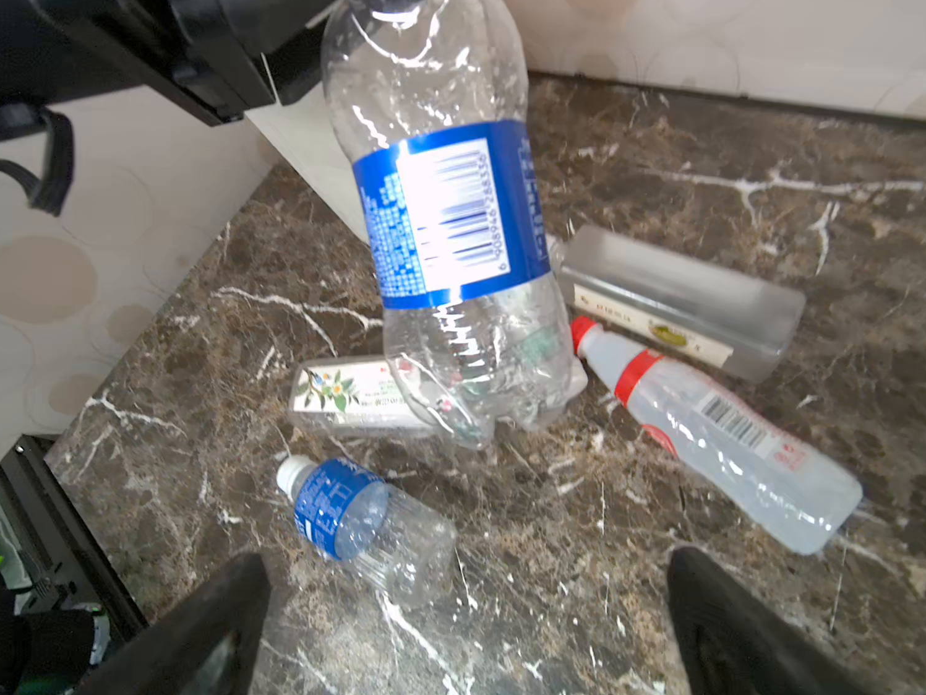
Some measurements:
A person stands across from the camera looking straight at it. To that person, is the small blue-labelled bottle at pixel column 362, row 526 on the left or right side of the red-capped bottle at pixel column 715, row 431? -> right
Taking horizontal pixel position as a number rising toward the right, does the frosted square bottle at pixel column 677, row 302 score higher than the small blue-labelled bottle at pixel column 362, row 526? -> yes
If the arm reached for the image centre instead of the red-capped bottle at pixel column 715, row 431, which way would it need to shift to reach the red-capped bottle at pixel column 715, row 431, left or right? -> right
Looking from the camera, where would a wedge on the frosted square bottle at pixel column 677, row 302 stop it from drifting sideways into the large blue-labelled bottle at pixel column 452, row 224, right or left? -> left
If this were one lens of a stereo pair, which would show the larger disparity between left and right images: the large blue-labelled bottle at pixel column 452, row 224 or the red-capped bottle at pixel column 715, row 431? -> the large blue-labelled bottle
